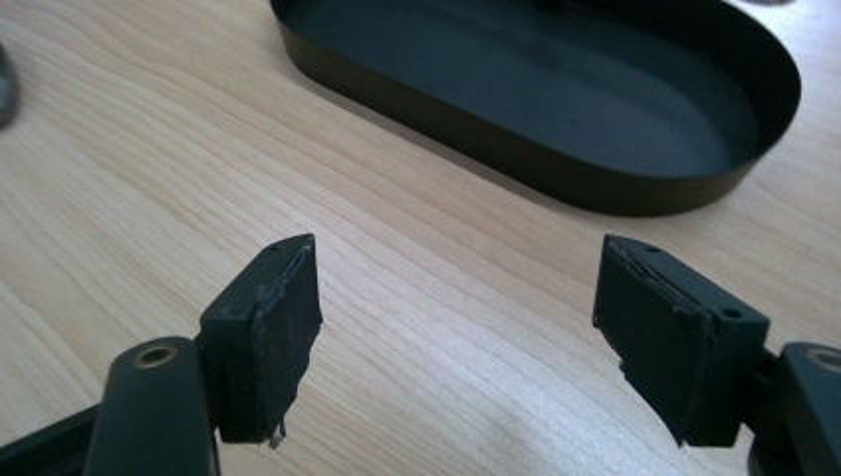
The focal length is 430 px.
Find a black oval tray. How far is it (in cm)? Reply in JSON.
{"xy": [619, 100], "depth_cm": 23.7}
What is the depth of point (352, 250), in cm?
19.4
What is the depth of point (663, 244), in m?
0.190
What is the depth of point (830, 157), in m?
0.212
